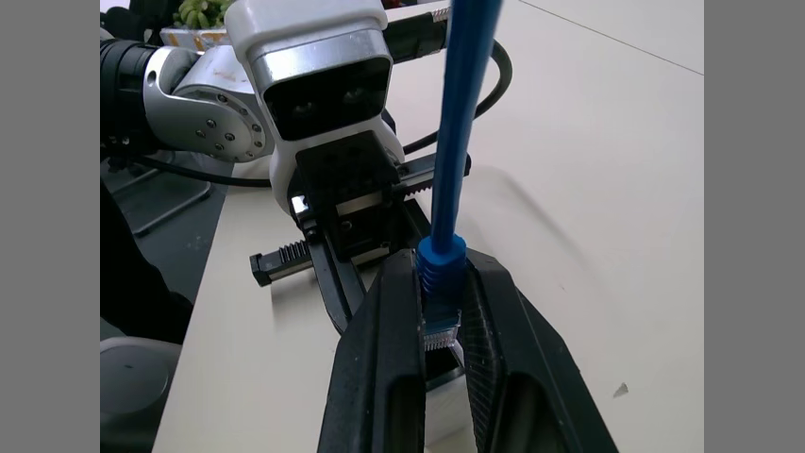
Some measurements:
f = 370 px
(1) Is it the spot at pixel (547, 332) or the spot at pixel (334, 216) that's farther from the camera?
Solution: the spot at pixel (334, 216)
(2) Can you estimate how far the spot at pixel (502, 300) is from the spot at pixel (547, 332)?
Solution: roughly 1.0 cm
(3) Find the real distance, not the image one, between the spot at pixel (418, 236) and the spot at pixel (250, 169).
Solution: roughly 18.8 cm
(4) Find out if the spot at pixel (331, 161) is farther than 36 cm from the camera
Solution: no
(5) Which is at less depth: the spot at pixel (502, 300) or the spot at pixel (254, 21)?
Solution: the spot at pixel (502, 300)
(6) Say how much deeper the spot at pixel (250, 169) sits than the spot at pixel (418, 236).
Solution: roughly 13.6 cm
